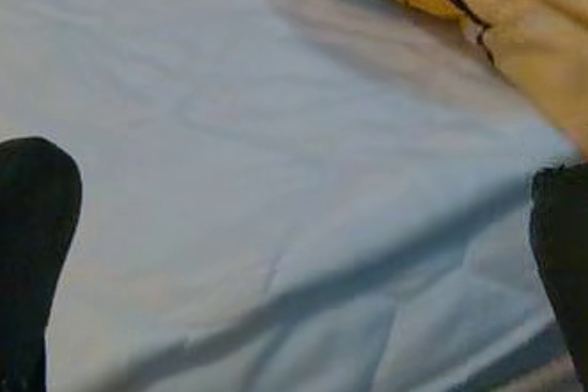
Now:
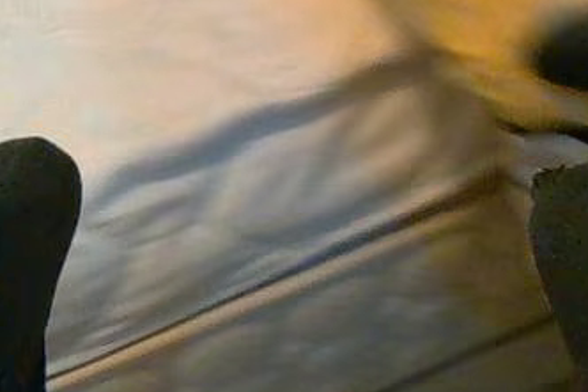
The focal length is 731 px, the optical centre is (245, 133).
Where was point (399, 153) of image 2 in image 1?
[339, 385]
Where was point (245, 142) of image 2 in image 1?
[153, 388]
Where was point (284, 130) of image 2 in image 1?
[199, 370]
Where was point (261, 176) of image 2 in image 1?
out of view
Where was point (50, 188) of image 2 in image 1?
on the gripper
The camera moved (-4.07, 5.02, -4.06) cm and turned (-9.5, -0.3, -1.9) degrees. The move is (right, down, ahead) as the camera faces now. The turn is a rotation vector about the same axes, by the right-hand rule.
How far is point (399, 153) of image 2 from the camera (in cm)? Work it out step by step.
Match in image 1: (339, 385)
Lens distortion: small
With the camera's turn undone = (339, 385) rotated by (9.5, 0.3, 1.9) degrees = (333, 259)
Shift in y = 259 − 153 = 106 px
Pixels from centre = 259 − 133 = 126 px
Depth = (focal length × move down − pixels from centre × move ahead) / shift = (731 × 5.02 − 126 × (-4.06)) / 106 = (3669.62 − (-511.56)) / 106 = 4181.18 / 106 = 39.4 cm
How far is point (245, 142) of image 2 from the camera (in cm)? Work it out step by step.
Match in image 1: (153, 388)
Lens distortion: small
With the camera's turn undone = (153, 388) rotated by (9.5, 0.3, 1.9) degrees = (155, 255)
Shift in y = 255 − 142 = 113 px
Pixels from centre = 255 − 133 = 122 px
Depth = (focal length × move down − pixels from centre × move ahead) / shift = (731 × 5.02 − 122 × (-4.06)) / 113 = (3669.62 − (-495.32)) / 113 = 4164.94 / 113 = 36.9 cm
